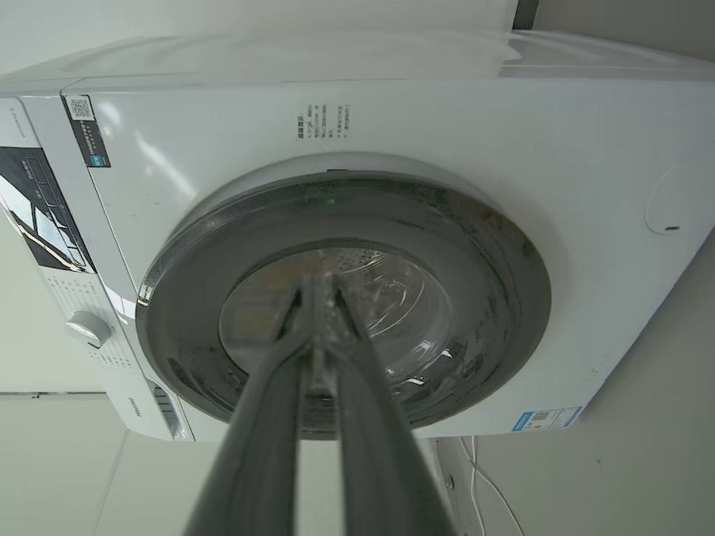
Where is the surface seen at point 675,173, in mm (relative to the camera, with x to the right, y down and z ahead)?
(354, -106, 438)

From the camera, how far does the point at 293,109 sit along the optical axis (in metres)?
0.324

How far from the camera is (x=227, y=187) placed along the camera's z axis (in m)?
0.347

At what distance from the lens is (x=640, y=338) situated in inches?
25.03

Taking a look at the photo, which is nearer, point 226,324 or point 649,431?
point 226,324

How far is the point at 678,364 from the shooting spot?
0.571 meters

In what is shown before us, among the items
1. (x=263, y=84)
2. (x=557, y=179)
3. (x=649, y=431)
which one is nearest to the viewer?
(x=263, y=84)

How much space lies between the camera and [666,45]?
56.1cm

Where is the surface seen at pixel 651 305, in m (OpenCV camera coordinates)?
(0.428, 0.055, 0.576)

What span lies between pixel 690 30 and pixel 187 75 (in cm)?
65.9

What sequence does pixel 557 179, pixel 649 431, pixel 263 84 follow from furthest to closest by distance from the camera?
1. pixel 649 431
2. pixel 557 179
3. pixel 263 84

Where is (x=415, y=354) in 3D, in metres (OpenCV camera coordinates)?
(0.088, 0.135, 0.584)

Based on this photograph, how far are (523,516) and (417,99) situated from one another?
1100 mm

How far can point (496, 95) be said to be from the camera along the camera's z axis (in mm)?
349

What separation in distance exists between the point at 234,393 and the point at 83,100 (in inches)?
16.08

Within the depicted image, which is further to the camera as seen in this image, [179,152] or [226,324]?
[226,324]

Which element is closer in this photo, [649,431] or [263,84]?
[263,84]

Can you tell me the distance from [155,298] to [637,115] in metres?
0.525

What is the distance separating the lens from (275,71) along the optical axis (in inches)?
13.46

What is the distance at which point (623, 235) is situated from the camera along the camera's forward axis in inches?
18.91

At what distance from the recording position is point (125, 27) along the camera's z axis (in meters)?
0.792

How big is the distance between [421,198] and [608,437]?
2.144 feet

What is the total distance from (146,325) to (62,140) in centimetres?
20.8
